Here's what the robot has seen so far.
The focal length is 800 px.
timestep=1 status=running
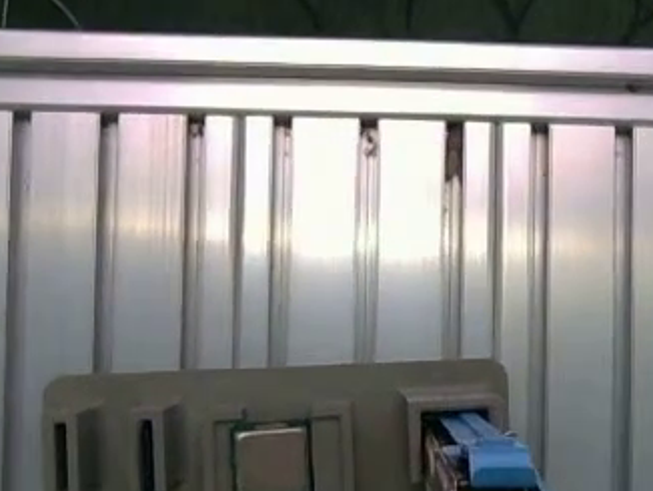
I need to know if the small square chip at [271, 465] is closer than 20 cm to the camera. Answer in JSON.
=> {"result": false}
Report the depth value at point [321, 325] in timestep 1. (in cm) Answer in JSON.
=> {"result_cm": 36.7}
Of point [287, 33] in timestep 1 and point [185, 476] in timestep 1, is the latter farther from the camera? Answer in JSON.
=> {"result": false}
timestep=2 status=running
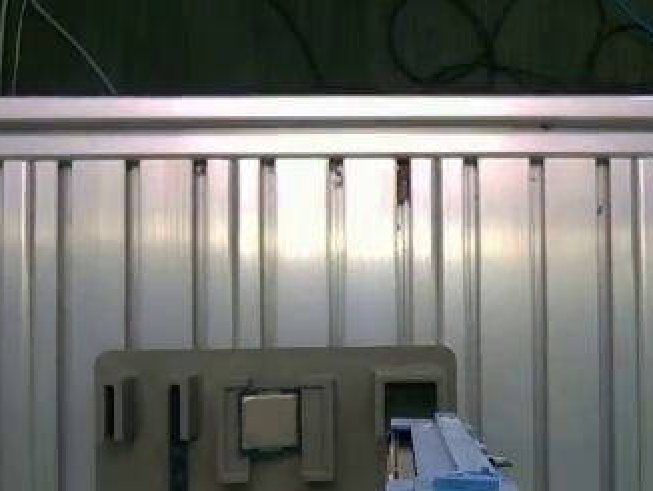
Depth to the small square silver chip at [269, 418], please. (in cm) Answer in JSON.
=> {"result_cm": 44.8}
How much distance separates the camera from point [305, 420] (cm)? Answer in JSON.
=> {"result_cm": 45.0}
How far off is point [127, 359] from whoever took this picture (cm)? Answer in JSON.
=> {"result_cm": 46.9}
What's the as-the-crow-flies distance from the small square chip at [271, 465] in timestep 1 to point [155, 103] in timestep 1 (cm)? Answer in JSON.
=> {"result_cm": 17.4}
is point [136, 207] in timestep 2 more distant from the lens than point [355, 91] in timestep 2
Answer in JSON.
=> {"result": false}
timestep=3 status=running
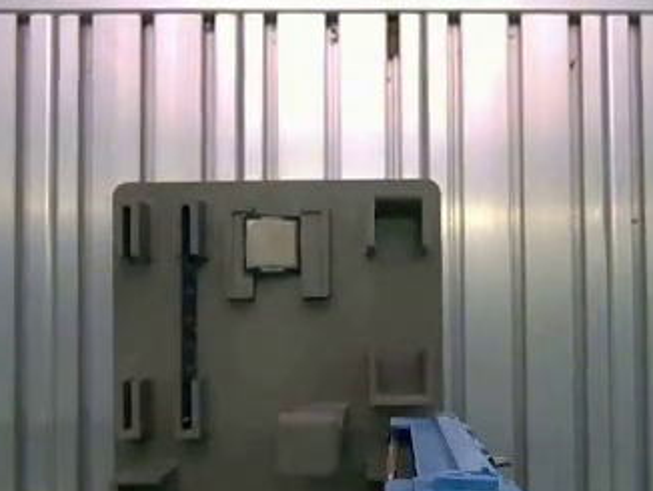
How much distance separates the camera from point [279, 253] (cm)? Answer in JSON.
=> {"result_cm": 50.4}
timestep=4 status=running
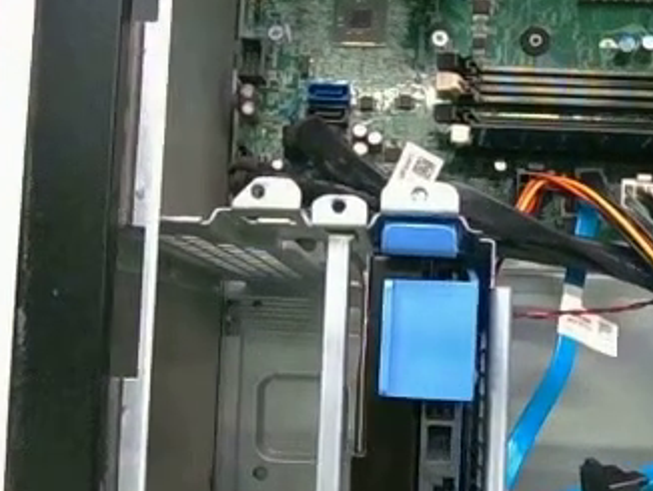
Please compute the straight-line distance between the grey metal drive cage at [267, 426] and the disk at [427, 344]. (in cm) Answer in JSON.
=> {"result_cm": 17.1}
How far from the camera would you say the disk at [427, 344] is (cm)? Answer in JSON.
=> {"result_cm": 17.3}
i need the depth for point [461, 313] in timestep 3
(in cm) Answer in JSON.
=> {"result_cm": 51.0}
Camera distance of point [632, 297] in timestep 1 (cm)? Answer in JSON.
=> {"result_cm": 36.0}
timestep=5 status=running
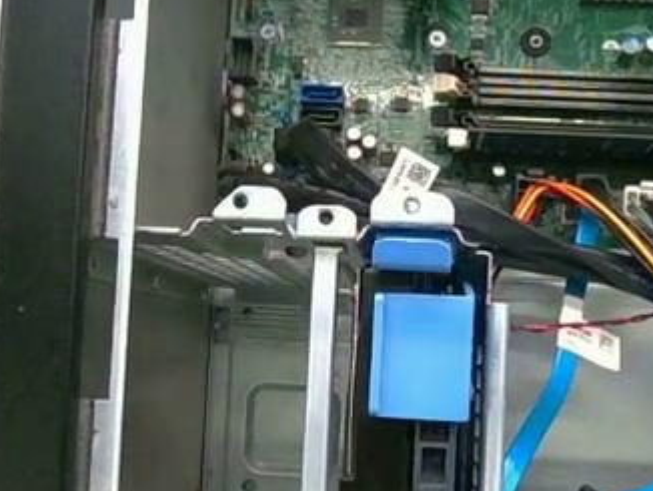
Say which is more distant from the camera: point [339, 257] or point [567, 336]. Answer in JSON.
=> {"result": "point [567, 336]"}
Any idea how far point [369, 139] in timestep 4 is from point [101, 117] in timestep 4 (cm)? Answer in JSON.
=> {"result_cm": 15.7}
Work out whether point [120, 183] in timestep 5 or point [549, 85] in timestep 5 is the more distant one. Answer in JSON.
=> {"result": "point [549, 85] in timestep 5"}
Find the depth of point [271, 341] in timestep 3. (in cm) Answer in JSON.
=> {"result_cm": 50.7}
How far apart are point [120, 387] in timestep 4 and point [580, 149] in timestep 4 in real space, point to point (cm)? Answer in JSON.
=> {"result_cm": 20.3}
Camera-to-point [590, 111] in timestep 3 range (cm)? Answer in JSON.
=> {"result_cm": 51.9}
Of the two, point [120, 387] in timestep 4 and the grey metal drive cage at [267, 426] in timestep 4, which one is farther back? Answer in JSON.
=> {"result": "grey metal drive cage at [267, 426] in timestep 4"}
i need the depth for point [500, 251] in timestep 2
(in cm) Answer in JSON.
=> {"result_cm": 46.9}
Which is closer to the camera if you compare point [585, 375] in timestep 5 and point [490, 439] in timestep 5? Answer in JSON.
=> {"result": "point [490, 439] in timestep 5"}
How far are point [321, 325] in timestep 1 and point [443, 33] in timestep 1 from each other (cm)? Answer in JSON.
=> {"result_cm": 96.3}
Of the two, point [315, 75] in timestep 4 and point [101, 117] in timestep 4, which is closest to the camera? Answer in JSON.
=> {"result": "point [101, 117] in timestep 4"}
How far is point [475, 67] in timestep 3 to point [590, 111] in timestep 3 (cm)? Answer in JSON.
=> {"result_cm": 8.1}
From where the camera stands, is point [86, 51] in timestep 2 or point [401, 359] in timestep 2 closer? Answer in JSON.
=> {"result": "point [401, 359] in timestep 2"}
